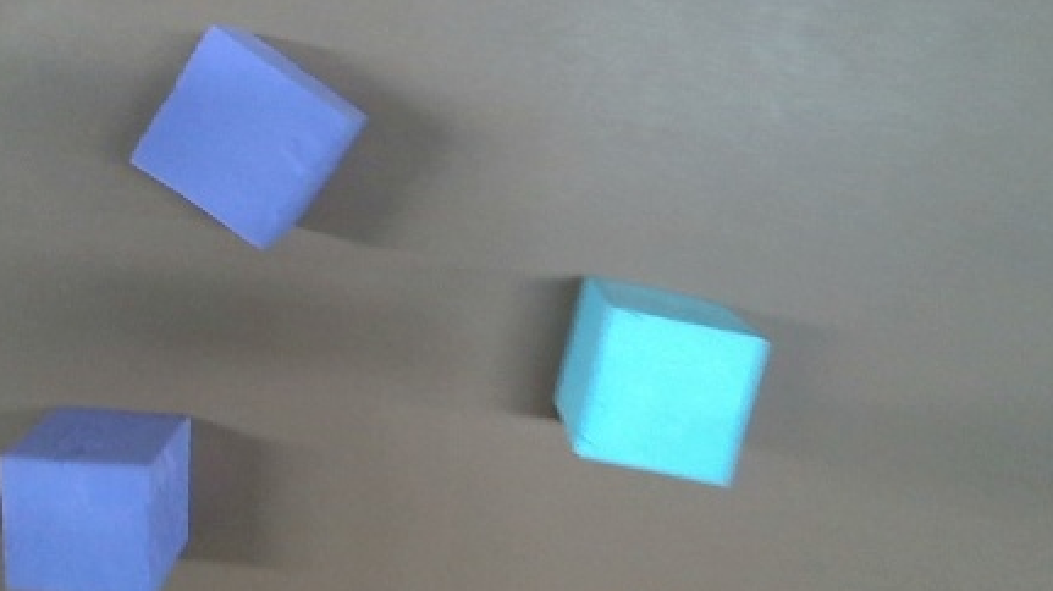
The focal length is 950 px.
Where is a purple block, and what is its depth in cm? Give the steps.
Position in the image: (247, 135)
Edge pixels: (177, 89), (321, 185)
Apparent size = √((321 - 177)² + (185 - 89)²) = 173 px
True size ≈ 6.2 cm
Distance = focal length × true size / apparent size = 950 × 6.2 / 173 = 34.0 cm
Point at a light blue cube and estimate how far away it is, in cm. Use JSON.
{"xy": [660, 377], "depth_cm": 34.9}
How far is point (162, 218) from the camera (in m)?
0.410
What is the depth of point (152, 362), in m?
0.423
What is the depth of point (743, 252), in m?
0.399
